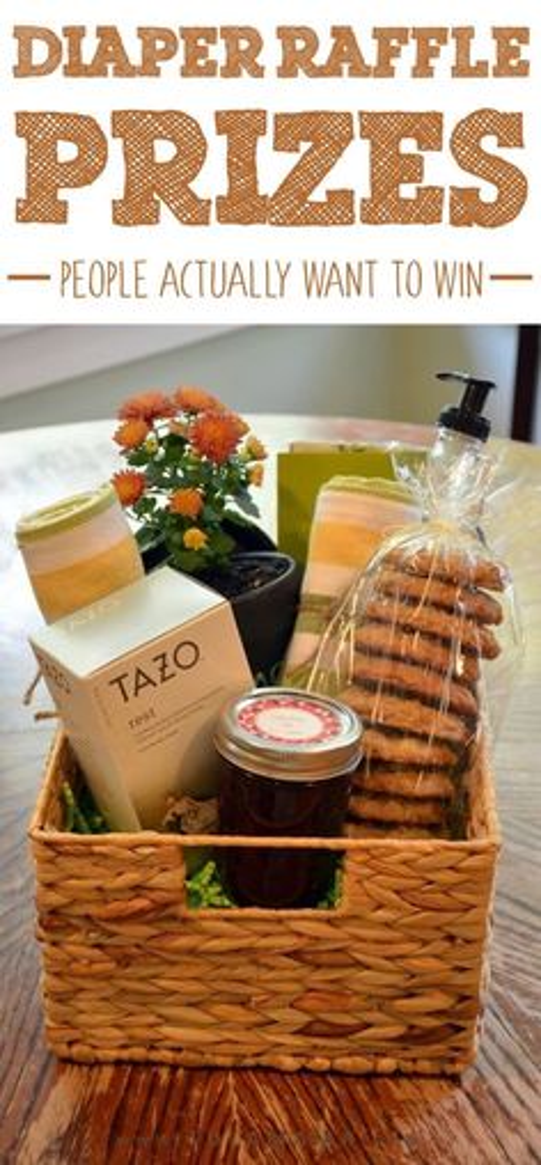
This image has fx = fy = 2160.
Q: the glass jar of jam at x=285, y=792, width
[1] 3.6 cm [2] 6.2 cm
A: 2
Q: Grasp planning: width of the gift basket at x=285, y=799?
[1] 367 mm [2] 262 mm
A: 2
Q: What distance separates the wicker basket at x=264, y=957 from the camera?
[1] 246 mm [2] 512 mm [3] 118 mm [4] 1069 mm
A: 4
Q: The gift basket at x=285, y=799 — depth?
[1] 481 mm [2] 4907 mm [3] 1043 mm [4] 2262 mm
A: 3
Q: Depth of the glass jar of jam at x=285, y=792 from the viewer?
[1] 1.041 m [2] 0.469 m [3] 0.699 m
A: 1
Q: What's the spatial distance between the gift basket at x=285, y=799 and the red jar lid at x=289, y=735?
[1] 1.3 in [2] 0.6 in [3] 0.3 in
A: 1
